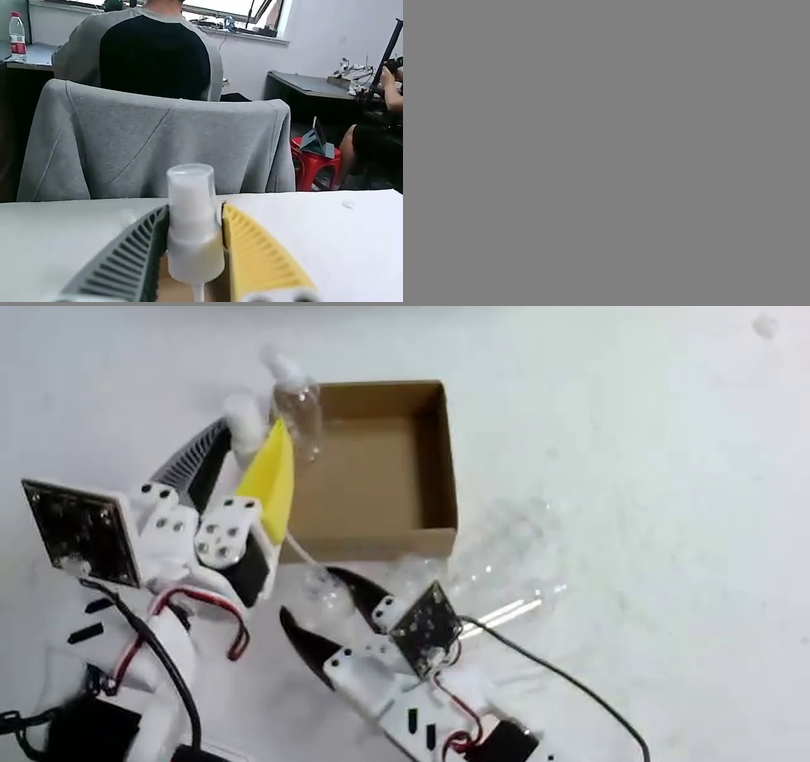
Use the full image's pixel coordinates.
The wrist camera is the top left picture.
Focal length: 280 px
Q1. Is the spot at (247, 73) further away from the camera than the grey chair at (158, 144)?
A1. Yep

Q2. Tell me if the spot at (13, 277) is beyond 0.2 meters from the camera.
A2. Yep

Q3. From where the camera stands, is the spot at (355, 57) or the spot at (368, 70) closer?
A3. The spot at (368, 70)

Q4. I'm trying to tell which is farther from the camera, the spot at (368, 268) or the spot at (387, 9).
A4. The spot at (387, 9)

